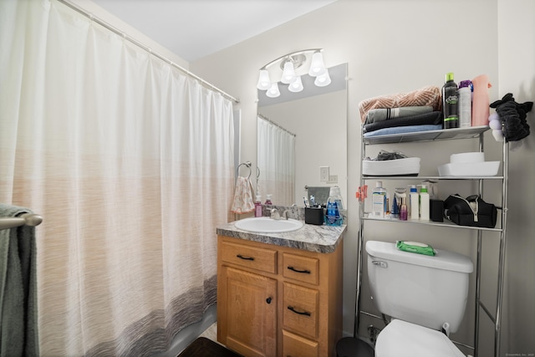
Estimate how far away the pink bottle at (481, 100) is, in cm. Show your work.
Edge pixels: (481, 74), (481, 126)
Physical size: about 24.0 cm
Size in pixels = 126 - 74 = 52 px
Focal length: about 200 px
Depth = focal length * physical size / size in pixels = 200 * 24.0 / 52 = 92.3 cm
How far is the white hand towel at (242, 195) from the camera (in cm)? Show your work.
Edge pixels: (248, 178), (240, 214)
Physical size: about 33.2 cm
Size in pixels = sqrt((248 - 240)^2 + (214 - 178)^2) = 37 px
Depth = focal length * physical size / size in pixels = 200 * 33.2 / 37 = 179.5 cm
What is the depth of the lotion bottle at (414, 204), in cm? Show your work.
Edge pixels: (414, 185), (413, 220)
Physical size: about 19.1 cm
Size in pixels = sqrt((414 - 413)^2 + (220 - 185)^2) = 35 px
Depth = focal length * physical size / size in pixels = 200 * 19.1 / 35 = 109.1 cm
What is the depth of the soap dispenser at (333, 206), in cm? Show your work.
Edge pixels: (334, 186), (333, 225)
Physical size: about 27.7 cm
Size in pixels = sqrt((334 - 333)^2 + (225 - 186)^2) = 39 px
Depth = focal length * physical size / size in pixels = 200 * 27.7 / 39 = 142.1 cm
